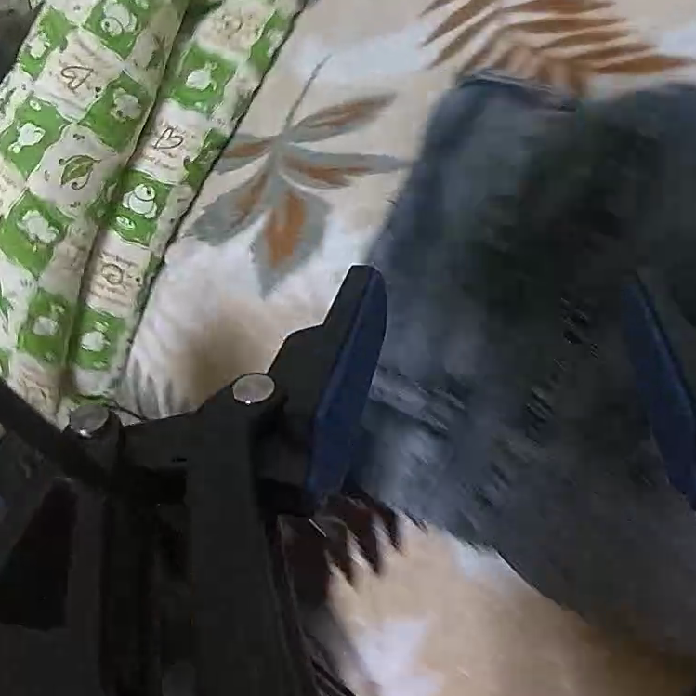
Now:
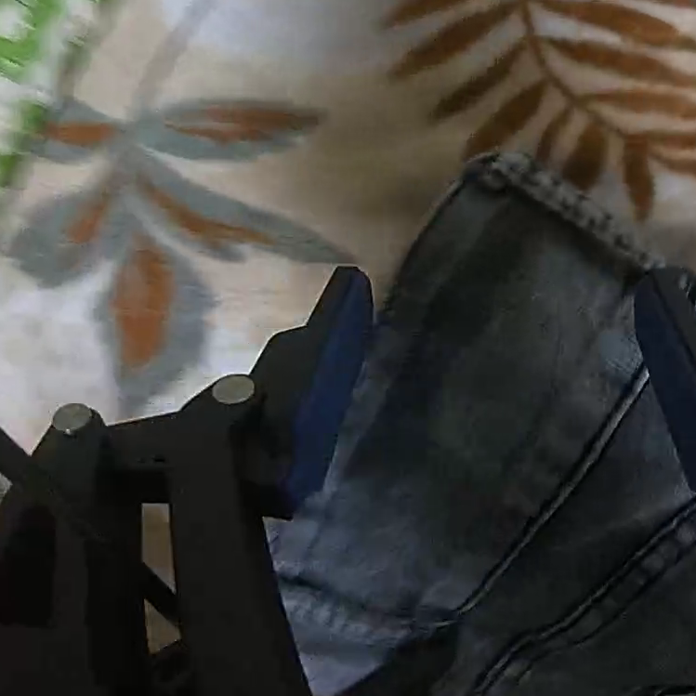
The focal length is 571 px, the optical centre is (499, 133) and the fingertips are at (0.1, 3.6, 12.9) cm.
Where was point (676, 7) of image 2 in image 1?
out of view
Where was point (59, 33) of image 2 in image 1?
[232, 87]
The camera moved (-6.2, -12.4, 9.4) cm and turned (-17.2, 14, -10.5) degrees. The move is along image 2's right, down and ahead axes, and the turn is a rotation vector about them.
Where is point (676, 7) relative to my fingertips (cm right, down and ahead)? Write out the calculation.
Same point in image 1: out of view, so can't triangulate
Depth ~ 18.5 cm
Right of the camera ~ 6.0 cm
Down from the camera ~ -4.3 cm
From the fingertips = (right, down, depth) - fingertips = (6.0, -4.3, 18.5) - (0.1, 3.6, 12.9) = (5.9, -7.9, 5.6) cm
If I closed now, would that point be between the fingertips? no
